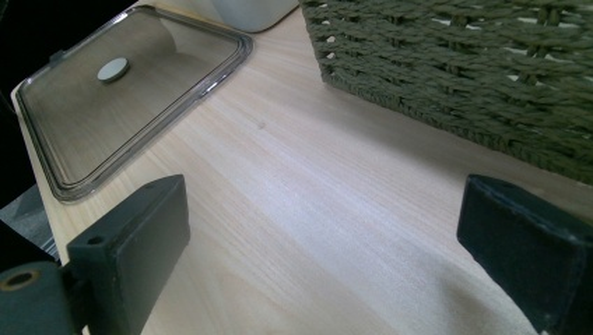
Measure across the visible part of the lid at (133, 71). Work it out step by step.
True size ≈ 20.3 cm
Edge pixels: (38, 152), (195, 20)
Size in the image = √((195 − 38)² + (152 − 20)²) = 205 px
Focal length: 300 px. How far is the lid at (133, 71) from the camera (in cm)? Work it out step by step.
Depth = focal length × true size / size in the image = 300 × 20.3 / 205 = 29.7 cm
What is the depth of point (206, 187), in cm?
18.8
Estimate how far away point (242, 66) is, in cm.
25.6
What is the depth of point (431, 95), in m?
0.146
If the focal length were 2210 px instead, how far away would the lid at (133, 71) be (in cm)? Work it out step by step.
Depth = focal length × true size / size in the image = 2210 × 20.3 / 205 = 218.8 cm
